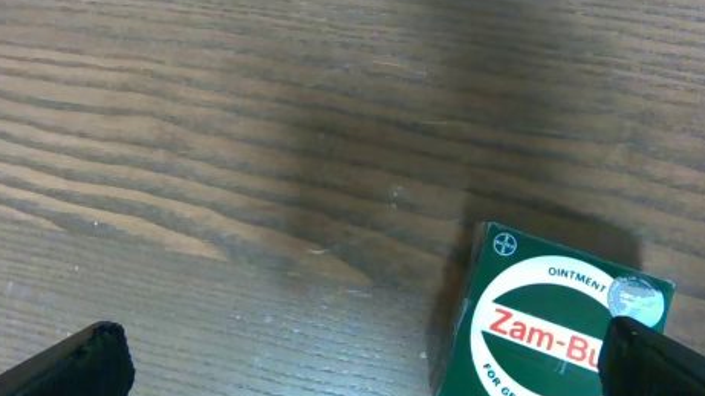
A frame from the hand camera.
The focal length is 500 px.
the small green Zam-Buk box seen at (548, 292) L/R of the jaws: Right.
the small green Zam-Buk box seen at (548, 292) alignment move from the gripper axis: Right by 6.6 centimetres, down by 3.6 centimetres.
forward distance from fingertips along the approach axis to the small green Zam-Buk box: 5.9 centimetres.
